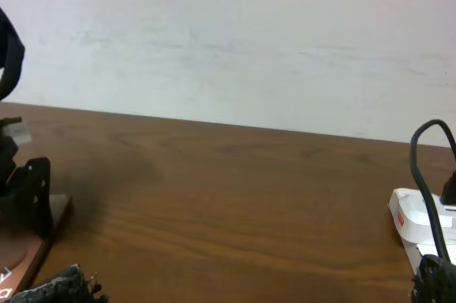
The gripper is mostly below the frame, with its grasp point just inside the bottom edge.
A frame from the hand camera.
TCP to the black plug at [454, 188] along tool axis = 0.220 meters
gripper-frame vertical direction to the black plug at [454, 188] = Down
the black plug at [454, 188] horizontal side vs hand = Right
